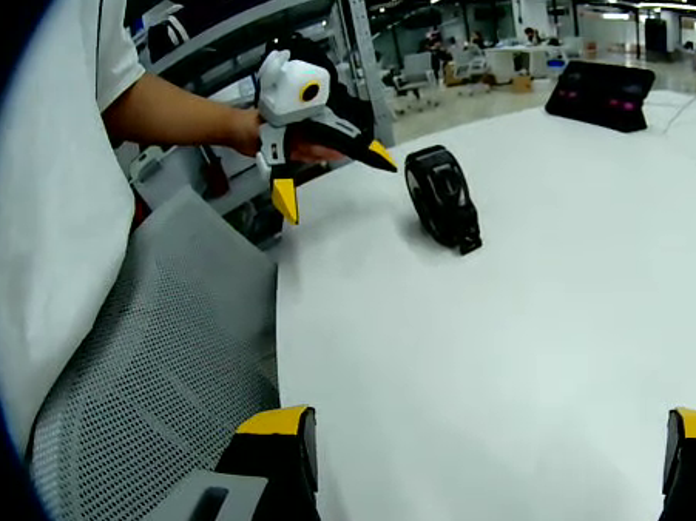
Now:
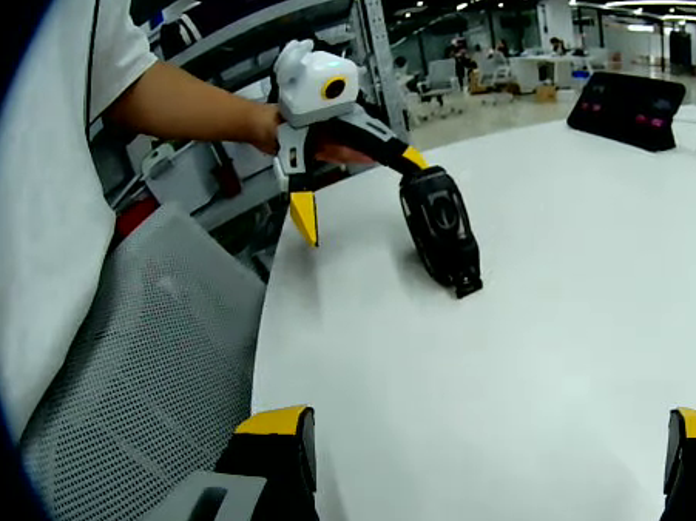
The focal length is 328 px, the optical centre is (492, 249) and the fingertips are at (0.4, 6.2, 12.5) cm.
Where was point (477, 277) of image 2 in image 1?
[477, 236]
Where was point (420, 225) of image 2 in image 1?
[427, 194]
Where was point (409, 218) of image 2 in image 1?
[415, 189]
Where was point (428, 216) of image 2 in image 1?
[434, 185]
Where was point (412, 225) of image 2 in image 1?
[418, 195]
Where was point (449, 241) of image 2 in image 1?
[452, 207]
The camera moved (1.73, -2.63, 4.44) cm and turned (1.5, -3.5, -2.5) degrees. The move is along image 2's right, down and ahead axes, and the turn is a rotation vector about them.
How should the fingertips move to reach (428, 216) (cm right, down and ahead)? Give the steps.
Same point in image 1: (434, 185)
Lens distortion: small
With the camera's turn undone = (434, 185) rotated by (-1.5, 3.5, 2.5) degrees = (457, 192)
Disparity in x = 457 - 428 = 29 px
Pixels from centre = 457 - 492 = -35 px
Depth = (focal length * move right - pixels from centre * move ahead) / disparity = (328 * 1.73 - (-35) * 4.44) / 29 = (567.44 - (-155.4)) / 29 = 722.84 / 29 = 24.9 cm
Right of the camera: about -5.0 cm
Down from the camera: about -2.6 cm
From the fingertips = (right, down, depth) - fingertips = (-5.0, -2.6, 24.9) - (0.4, 6.2, 12.5) = (-5.4, -8.8, 12.4) cm
Between the fingers? no
